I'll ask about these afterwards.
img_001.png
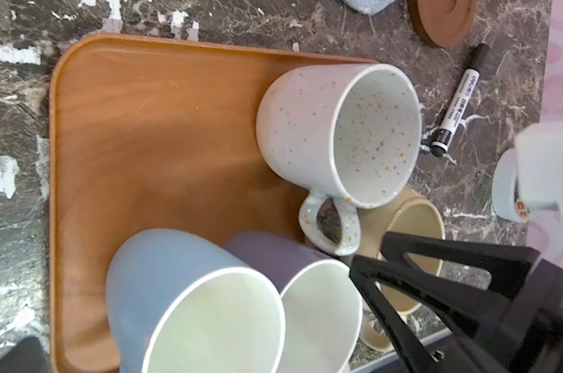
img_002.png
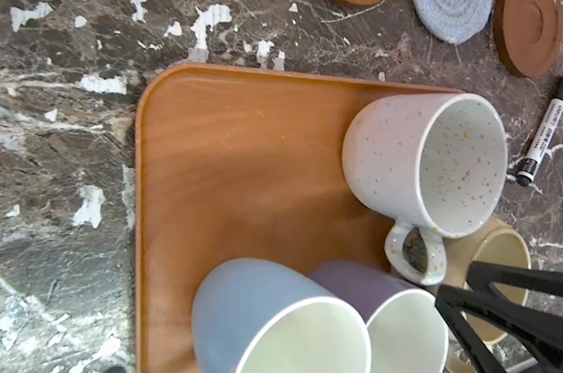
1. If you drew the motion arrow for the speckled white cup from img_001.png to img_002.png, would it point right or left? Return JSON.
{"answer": "right"}
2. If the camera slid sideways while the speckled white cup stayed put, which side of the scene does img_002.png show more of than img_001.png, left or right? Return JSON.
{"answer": "left"}
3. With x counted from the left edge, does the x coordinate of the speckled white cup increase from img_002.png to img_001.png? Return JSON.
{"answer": "no"}
